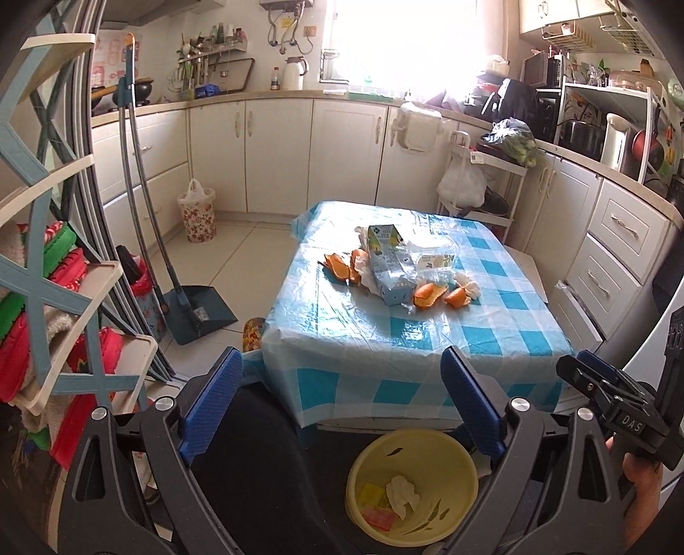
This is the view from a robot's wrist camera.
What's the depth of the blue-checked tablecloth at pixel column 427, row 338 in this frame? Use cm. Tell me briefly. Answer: I'd estimate 32.5 cm.
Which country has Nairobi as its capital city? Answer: Kenya
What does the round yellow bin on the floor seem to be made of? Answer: Plastic
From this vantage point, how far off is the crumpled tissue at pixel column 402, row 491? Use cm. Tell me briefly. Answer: Its depth is about 44.9 cm.
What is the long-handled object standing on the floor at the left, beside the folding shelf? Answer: It is a long-handled dustpan.
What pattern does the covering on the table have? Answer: It has a blue and white checked pattern.
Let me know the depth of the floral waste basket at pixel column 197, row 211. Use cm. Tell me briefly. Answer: I'd estimate 119.0 cm.
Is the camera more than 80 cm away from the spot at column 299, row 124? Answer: yes
